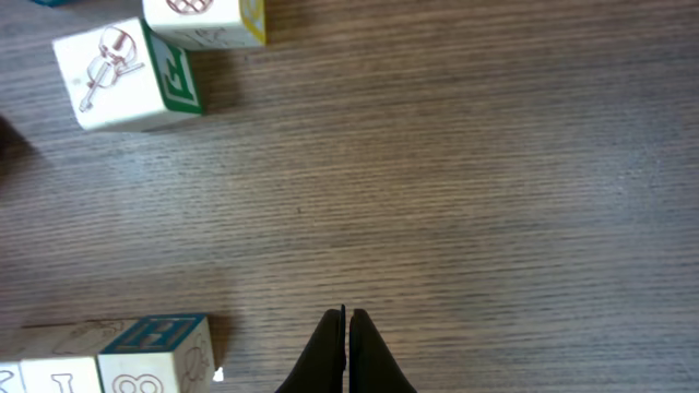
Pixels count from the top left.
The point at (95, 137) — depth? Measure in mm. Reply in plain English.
The range from the camera to the point at (95, 137) is 146 mm.

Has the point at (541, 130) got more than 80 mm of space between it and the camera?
Yes.

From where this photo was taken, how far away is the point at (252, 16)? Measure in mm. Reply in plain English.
Relative to the camera, the point at (252, 16) sits at a depth of 119 mm.

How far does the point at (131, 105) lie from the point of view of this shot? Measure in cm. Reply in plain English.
In camera coordinates, the point at (131, 105) has a depth of 11.3 cm.

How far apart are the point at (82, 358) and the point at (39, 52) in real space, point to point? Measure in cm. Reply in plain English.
Between the point at (82, 358) and the point at (39, 52), the distance is 12.1 cm.

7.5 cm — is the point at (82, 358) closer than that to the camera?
No.

